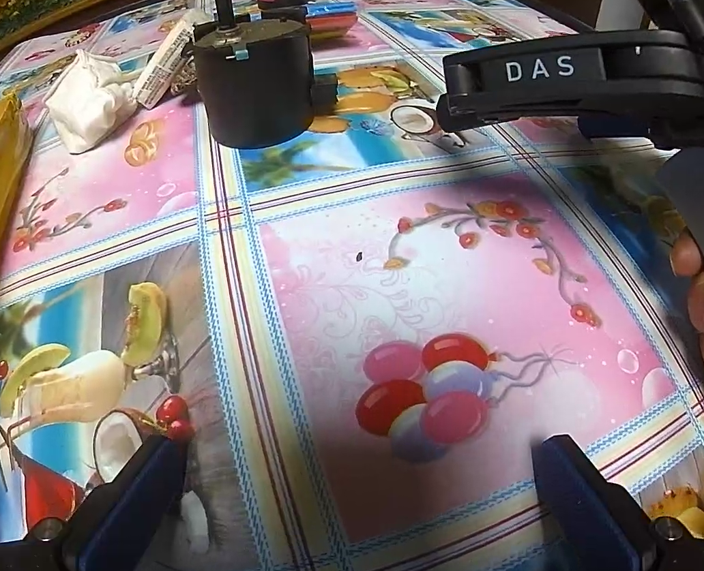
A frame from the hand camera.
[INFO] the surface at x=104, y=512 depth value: 6.7 cm
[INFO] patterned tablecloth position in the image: x=449, y=293
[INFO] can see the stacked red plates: false
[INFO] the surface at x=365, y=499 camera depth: 9.9 cm
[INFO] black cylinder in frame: true
